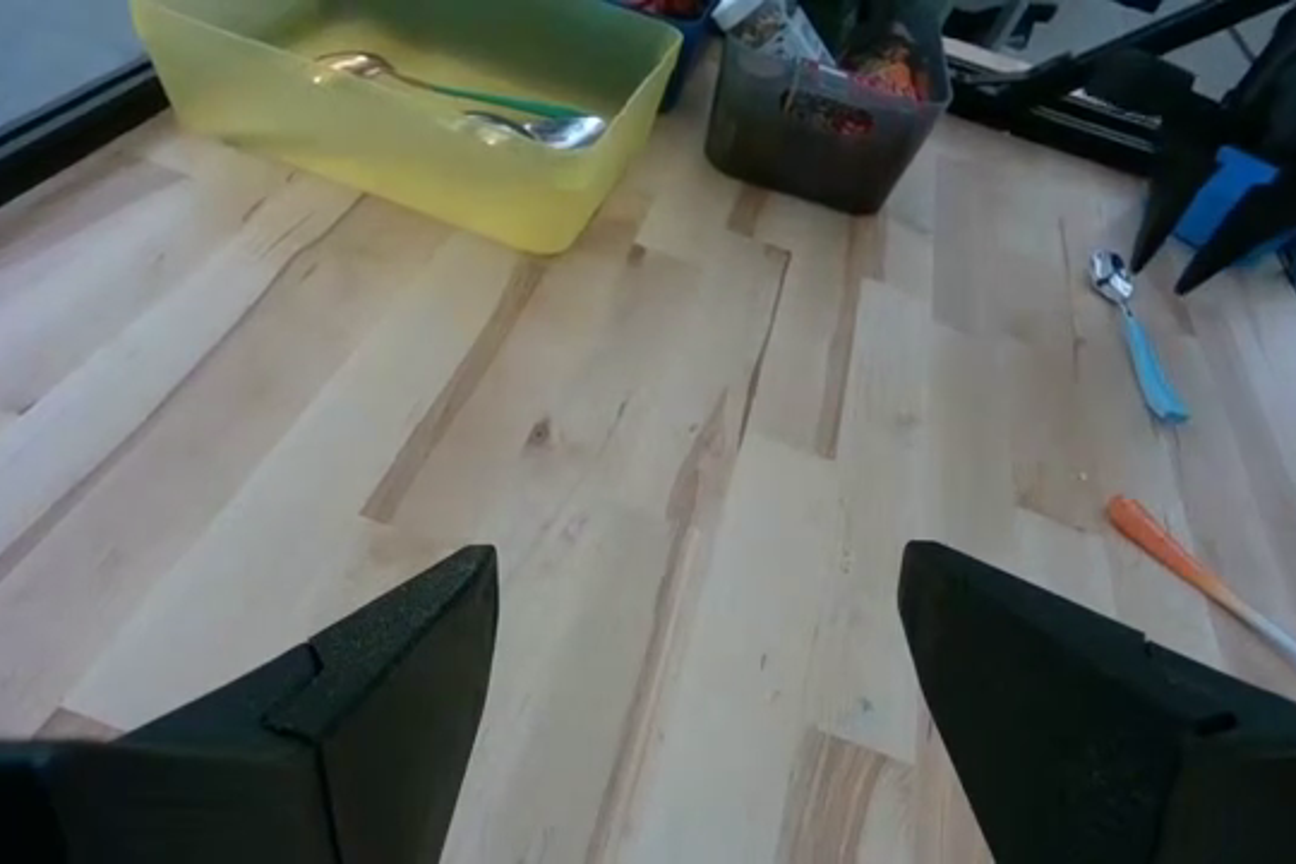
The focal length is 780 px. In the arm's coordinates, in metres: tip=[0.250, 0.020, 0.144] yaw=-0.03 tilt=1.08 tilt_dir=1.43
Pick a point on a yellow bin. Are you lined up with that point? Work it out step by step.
Yellow bin: at (382, 135)
Spot straight below the gripper: (565, 856)
Gap right in the picture ≈ -0.114 m
Gap up in the picture ≈ 0.310 m
Picture right, in the arm's axes = (cos(yaw), sin(yaw)) = (cos(-0.03), sin(-0.03)) = (1.000, -0.030)
Picture up, in the arm's axes = (-sin(yaw), cos(yaw)) = (0.030, 1.000)
Move = gap right × picture right + gap up × picture up = -0.114 × (1.000, -0.030) + 0.310 × (0.030, 1.000) = (-0.105, 0.313) m
Goal = tip + move = (0.250, 0.020) + (-0.105, 0.313) = (0.145, 0.333) m
Distance to move = √((-0.105)² + 0.313²) = 0.330 m
Lined up (within 0.02 m)? 0.330 ≥ 0.02, so no
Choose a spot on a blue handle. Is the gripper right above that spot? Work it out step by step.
Blue handle: at (1167, 409)
Spot straight below the gripper: (565, 856)
Gap right in the picture ≈ 0.313 m
Gap up in the picture ≈ 0.229 m
Picture right, in the arm's axes = (cos(yaw), sin(yaw)) = (cos(-0.03), sin(-0.03)) = (1.000, -0.030)
Picture up, in the arm's axes = (-sin(yaw), cos(yaw)) = (0.030, 1.000)
Move = gap right × picture right + gap up × picture up = 0.313 × (1.000, -0.030) + 0.229 × (0.030, 1.000) = (0.320, 0.220) m
Goal = tip + move = (0.250, 0.020) + (0.320, 0.220) = (0.570, 0.240) m
Distance to move = √(0.320² + 0.220²) = 0.388 m
Lined up (within 0.02 m)? 0.388 ≥ 0.02, so no
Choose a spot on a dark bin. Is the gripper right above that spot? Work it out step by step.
Dark bin: at (778, 152)
Spot straight below the gripper: (565, 856)
Gap right in the picture ≈ 0.107 m
Gap up in the picture ≈ 0.395 m
Picture right, in the arm's axes = (cos(yaw), sin(yaw)) = (cos(-0.03), sin(-0.03)) = (1.000, -0.030)
Picture up, in the arm's axes = (-sin(yaw), cos(yaw)) = (0.030, 1.000)
Move = gap right × picture right + gap up × picture up = 0.107 × (1.000, -0.030) + 0.395 × (0.030, 1.000) = (0.119, 0.392) m
Goal = tip + move = (0.250, 0.020) + (0.119, 0.392) = (0.369, 0.412) m
Distance to move = √(0.119² + 0.392²) = 0.410 m
Lined up (within 0.02 m)? 0.410 ≥ 0.02, so no
